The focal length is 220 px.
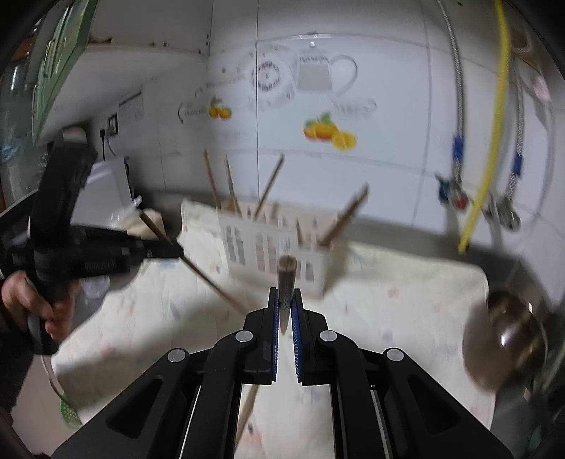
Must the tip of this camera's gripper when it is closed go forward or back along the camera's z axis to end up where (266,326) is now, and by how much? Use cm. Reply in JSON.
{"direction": "back", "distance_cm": 4.3}

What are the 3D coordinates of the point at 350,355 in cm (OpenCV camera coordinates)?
(2.3, 3.9, 6.4)

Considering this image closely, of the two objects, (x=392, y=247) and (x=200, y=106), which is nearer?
(x=392, y=247)

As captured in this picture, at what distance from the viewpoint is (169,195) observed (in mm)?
554

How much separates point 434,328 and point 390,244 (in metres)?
0.183

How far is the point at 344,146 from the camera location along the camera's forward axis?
0.357m

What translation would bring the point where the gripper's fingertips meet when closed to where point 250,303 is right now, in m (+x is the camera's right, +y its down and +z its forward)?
(-0.056, 0.073, 0.235)

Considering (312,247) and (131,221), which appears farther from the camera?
(131,221)

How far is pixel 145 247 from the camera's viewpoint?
0.553 ft

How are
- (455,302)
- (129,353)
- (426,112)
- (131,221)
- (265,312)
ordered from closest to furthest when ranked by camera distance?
(265,312) < (129,353) < (426,112) < (455,302) < (131,221)

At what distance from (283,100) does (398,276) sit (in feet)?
1.334

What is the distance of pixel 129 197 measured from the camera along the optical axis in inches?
21.58

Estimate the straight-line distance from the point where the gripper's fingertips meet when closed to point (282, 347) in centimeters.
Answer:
19.6

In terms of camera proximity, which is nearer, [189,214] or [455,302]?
[455,302]

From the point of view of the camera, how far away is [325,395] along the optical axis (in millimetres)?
218

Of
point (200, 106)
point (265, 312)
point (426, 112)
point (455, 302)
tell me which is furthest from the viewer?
point (200, 106)

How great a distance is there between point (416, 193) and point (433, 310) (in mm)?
221

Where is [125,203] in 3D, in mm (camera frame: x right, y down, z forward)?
(-482, -112, 539)

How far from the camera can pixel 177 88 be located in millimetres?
407

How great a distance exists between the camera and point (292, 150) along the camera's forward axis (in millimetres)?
399

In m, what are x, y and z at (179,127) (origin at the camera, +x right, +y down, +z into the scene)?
(-0.267, -0.293, 0.464)

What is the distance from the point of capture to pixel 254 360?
6.7 centimetres

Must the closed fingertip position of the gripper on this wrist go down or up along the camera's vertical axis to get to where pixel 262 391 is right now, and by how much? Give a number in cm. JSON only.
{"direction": "down", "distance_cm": 15.4}

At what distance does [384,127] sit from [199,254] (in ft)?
1.521

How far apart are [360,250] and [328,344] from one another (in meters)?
0.359

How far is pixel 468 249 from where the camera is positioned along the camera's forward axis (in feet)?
1.030

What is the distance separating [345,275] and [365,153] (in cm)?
23.7
